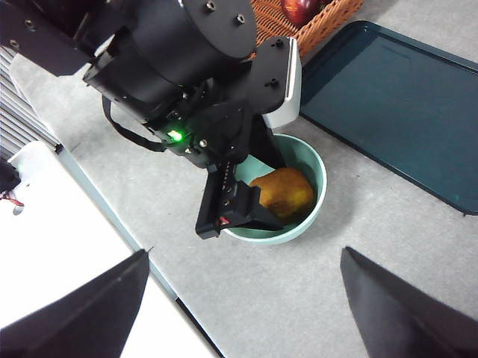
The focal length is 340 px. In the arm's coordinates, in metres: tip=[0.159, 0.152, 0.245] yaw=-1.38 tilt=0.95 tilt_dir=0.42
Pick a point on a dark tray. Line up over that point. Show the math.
Dark tray: pixel (403, 112)
Spot straight below the gripper: (318, 333)
Gap right in the picture ≈ 0.120 m
Gap up in the picture ≈ 0.223 m
Picture right, in the arm's axes = (cos(yaw), sin(yaw)) = (cos(-1.38), sin(-1.38)) = (0.190, -0.982)
Picture up, in the arm's axes = (-sin(yaw), cos(yaw)) = (0.982, 0.190)
Move = gap right × picture right + gap up × picture up = 0.120 × (0.190, -0.982) + 0.223 × (0.982, 0.190) = (0.242, -0.075) m
Target = tip + move = (0.159, 0.152) + (0.242, -0.075) = (0.401, 0.077) m
Length of the move = √(0.242² + (-0.075)²) = 0.253 m
Lined up to begin with (within 0.02 m)? 0.253 ≥ 0.02, so no
